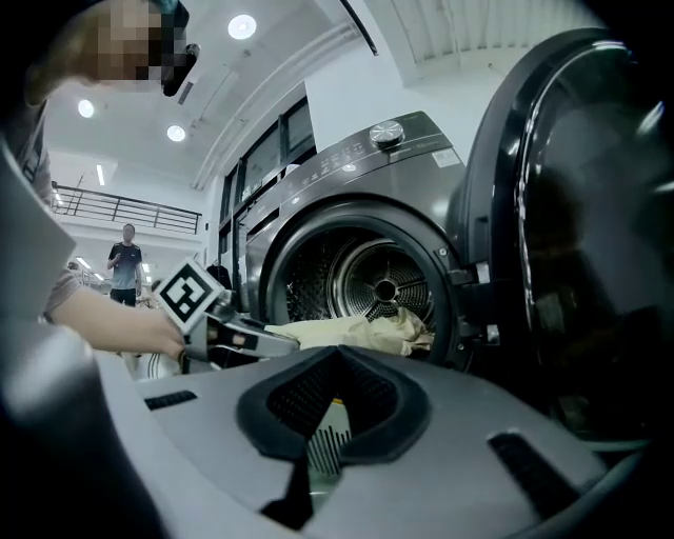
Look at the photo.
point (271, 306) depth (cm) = 40
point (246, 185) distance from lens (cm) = 318
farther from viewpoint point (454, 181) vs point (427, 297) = point (427, 297)
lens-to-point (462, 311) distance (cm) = 18
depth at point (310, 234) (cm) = 34
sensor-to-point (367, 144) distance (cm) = 26
